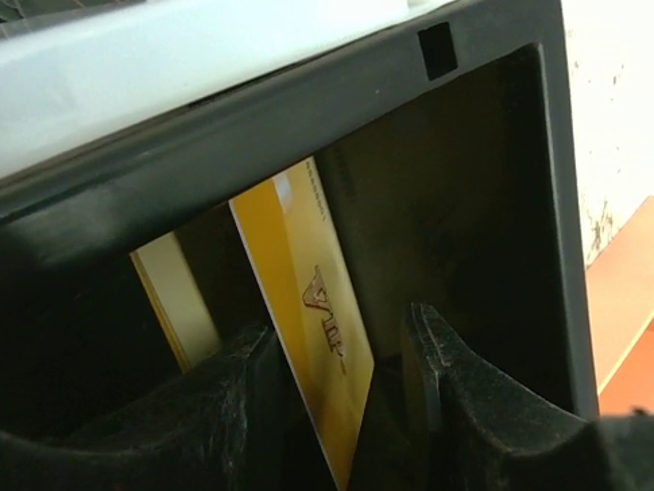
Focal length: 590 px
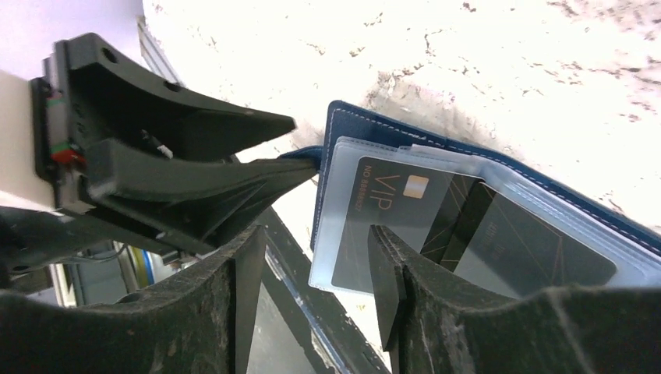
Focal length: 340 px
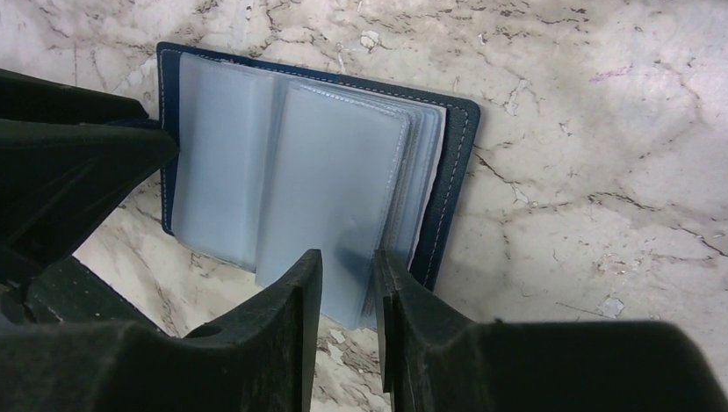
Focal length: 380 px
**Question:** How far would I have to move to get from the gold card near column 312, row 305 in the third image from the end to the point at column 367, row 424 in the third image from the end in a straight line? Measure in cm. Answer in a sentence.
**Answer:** The point at column 367, row 424 in the third image from the end lies at a distance from the gold card near column 312, row 305 in the third image from the end of about 4 cm.

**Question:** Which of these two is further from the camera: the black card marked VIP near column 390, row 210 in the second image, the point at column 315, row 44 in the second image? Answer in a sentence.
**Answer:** Of the black card marked VIP near column 390, row 210 in the second image and the point at column 315, row 44 in the second image, the one sitting further away is the point at column 315, row 44 in the second image.

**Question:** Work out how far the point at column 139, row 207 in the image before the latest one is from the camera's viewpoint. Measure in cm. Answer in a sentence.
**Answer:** From where the picture was taken, the point at column 139, row 207 in the image before the latest one is about 14 cm away.

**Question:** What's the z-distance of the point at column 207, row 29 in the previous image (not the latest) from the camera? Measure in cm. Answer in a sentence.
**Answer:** The distance between the lens and the point at column 207, row 29 in the previous image (not the latest) is 35 cm.

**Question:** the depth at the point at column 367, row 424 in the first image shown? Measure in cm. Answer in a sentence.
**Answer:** The depth at the point at column 367, row 424 in the first image shown is 17 cm.

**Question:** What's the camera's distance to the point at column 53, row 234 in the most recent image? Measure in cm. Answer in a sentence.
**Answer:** The depth at the point at column 53, row 234 in the most recent image is 16 cm.

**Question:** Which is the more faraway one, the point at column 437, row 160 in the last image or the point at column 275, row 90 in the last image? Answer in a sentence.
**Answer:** Between the point at column 437, row 160 in the last image and the point at column 275, row 90 in the last image, the greater distance from the camera belongs to the point at column 275, row 90 in the last image.

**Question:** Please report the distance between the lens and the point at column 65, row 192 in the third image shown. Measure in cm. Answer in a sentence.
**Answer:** The photo places the point at column 65, row 192 in the third image shown at a depth of 16 cm.

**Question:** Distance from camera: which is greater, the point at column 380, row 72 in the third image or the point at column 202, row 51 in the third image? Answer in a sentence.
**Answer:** Measured from the camera, the farther of the point at column 380, row 72 in the third image and the point at column 202, row 51 in the third image is the point at column 202, row 51 in the third image.

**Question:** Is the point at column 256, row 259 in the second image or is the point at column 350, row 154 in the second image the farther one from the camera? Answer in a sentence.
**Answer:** In terms of distance to the camera, between the point at column 256, row 259 in the second image and the point at column 350, row 154 in the second image the larger belongs to the point at column 350, row 154 in the second image.

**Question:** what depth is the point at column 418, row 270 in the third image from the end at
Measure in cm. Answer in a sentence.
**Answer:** The point at column 418, row 270 in the third image from the end lies at roughly 15 cm from the camera.

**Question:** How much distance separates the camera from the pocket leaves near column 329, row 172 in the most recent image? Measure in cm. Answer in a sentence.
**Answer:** The z-distance from the camera to the pocket leaves near column 329, row 172 in the most recent image is 15 cm.

